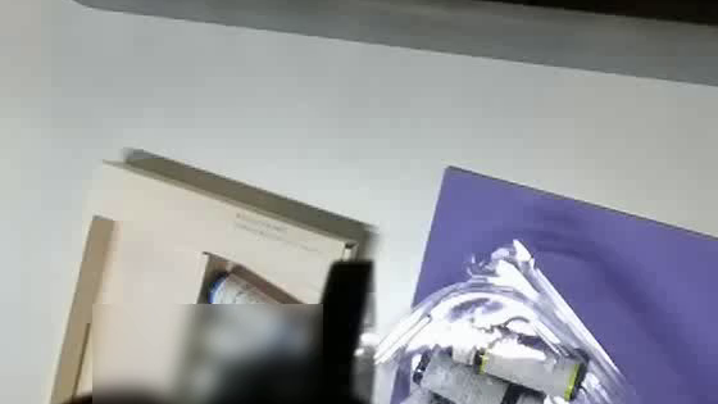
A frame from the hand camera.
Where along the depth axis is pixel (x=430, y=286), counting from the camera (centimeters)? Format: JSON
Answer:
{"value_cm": 59.5}
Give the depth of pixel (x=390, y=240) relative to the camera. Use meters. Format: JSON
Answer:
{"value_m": 0.605}
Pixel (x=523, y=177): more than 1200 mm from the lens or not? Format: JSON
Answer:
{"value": false}
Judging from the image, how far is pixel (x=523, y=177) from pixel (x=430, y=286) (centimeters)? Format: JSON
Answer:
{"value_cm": 9.2}
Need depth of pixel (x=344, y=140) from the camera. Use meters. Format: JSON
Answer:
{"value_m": 0.610}
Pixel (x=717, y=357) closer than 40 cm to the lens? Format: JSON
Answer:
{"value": false}
